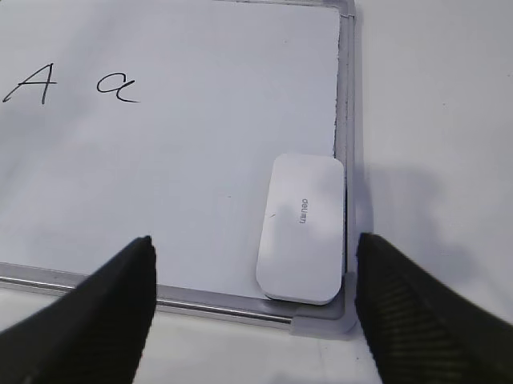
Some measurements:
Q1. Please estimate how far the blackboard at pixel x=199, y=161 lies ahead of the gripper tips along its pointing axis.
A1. 10.3 in

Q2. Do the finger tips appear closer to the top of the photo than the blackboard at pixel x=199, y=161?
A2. nope

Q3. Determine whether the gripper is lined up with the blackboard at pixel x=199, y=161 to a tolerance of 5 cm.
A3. nope

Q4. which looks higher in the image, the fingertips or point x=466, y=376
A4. the fingertips

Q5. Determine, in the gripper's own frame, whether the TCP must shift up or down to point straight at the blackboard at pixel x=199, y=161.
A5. down

